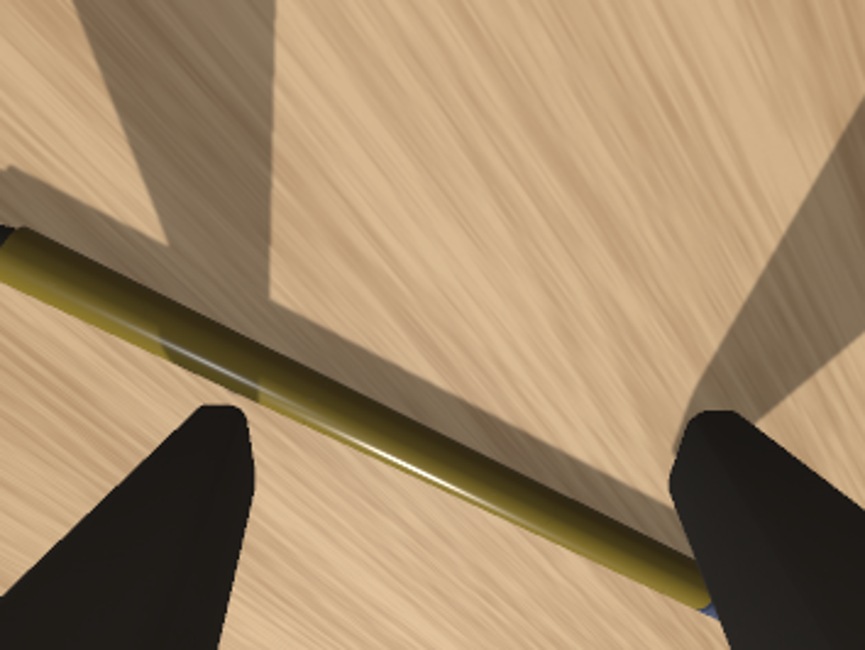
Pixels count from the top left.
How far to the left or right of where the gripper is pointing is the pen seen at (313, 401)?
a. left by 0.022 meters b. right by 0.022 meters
a
